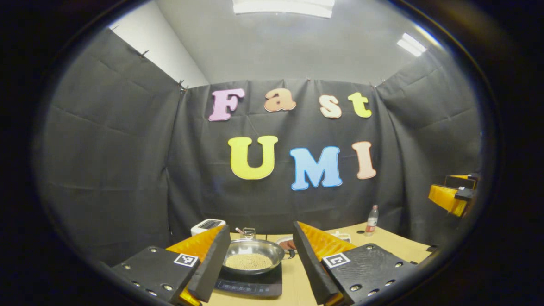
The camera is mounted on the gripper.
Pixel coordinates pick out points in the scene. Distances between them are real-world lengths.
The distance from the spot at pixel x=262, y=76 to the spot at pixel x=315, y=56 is 40.6 inches.
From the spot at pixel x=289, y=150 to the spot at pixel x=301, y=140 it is 4.6 inches.
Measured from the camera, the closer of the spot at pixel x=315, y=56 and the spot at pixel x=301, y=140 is the spot at pixel x=301, y=140.
